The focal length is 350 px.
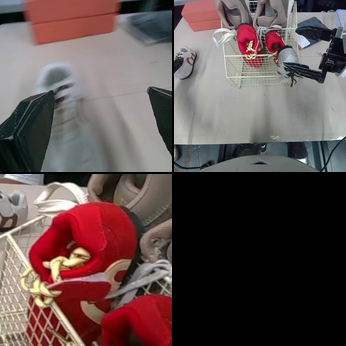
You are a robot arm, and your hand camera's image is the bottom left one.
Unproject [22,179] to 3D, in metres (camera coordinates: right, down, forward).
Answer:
(-0.172, -0.216, 0.909)

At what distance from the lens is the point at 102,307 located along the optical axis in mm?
258

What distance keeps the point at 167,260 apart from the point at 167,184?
0.057m

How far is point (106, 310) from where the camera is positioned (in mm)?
260

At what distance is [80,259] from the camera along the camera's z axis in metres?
0.248

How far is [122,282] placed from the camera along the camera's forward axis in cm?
25.9

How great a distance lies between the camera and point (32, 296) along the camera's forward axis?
263 mm

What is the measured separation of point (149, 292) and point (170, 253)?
3.2 cm

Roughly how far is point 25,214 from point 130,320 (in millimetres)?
409

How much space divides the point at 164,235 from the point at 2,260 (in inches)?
6.22

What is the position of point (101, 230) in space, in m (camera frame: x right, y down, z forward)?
(0.010, -0.020, 0.238)

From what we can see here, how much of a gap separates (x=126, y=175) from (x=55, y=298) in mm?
131

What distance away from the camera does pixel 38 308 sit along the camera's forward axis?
26.7 centimetres

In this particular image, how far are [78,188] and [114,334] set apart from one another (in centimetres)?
15.4

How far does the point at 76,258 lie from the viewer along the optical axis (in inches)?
9.82

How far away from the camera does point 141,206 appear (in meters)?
0.272

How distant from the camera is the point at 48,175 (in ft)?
3.107

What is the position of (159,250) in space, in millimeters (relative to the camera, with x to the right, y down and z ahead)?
(52, -7, 261)
